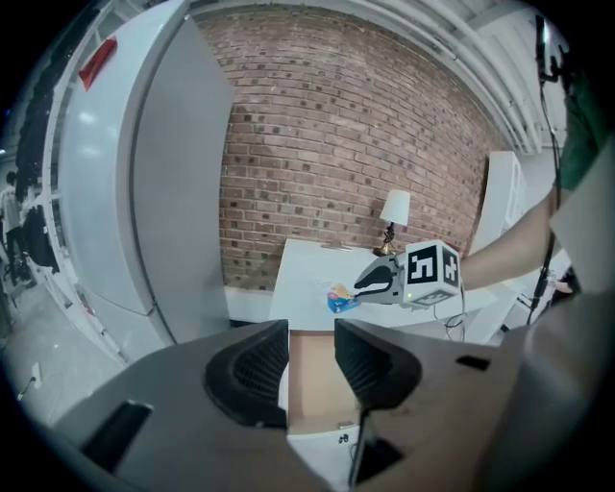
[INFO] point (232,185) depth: 70 cm
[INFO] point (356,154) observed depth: 71 cm
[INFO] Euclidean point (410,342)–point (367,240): 92 cm
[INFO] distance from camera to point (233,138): 61 cm
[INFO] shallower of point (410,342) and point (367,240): Point (410,342)
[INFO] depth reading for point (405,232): 91 cm
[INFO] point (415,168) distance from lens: 76 cm
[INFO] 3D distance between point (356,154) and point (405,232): 62 cm
